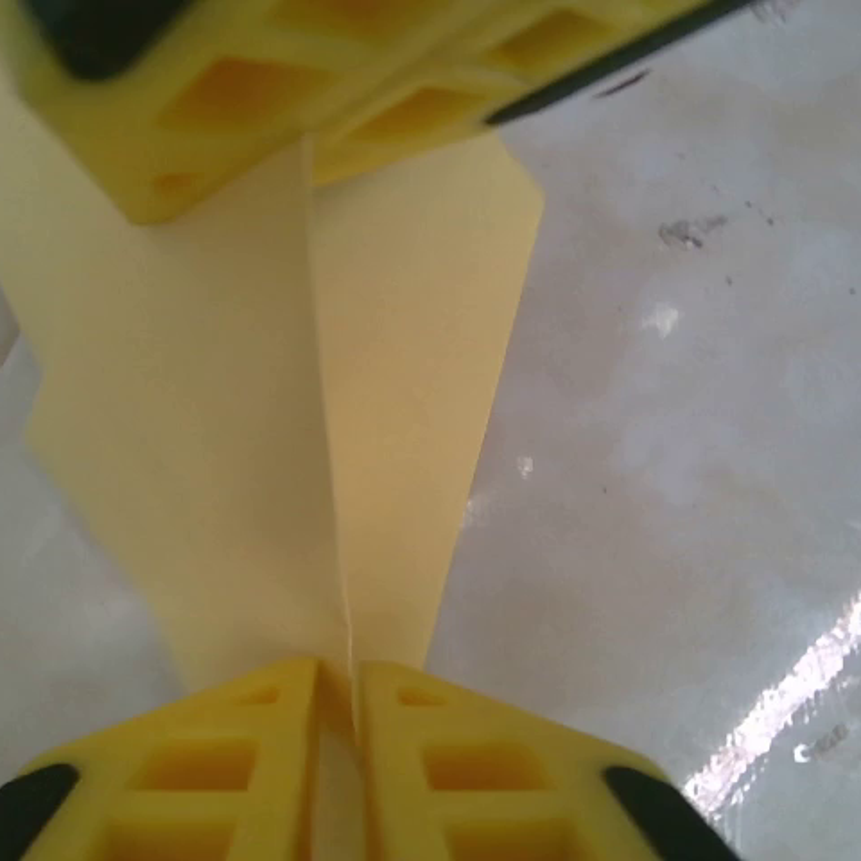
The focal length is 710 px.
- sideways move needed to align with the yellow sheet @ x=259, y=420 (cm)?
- The left/right displacement of the yellow sheet @ x=259, y=420 relative to the tool tip is 1.4 cm to the left.
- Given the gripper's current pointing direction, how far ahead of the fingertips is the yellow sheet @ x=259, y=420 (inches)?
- Along the gripper's pointing direction, the yellow sheet @ x=259, y=420 lies ahead of the fingertips by 1.5 in.
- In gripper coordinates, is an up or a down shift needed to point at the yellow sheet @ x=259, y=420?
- For pointing at the yellow sheet @ x=259, y=420, the required vertical shift in the tool frame is up.
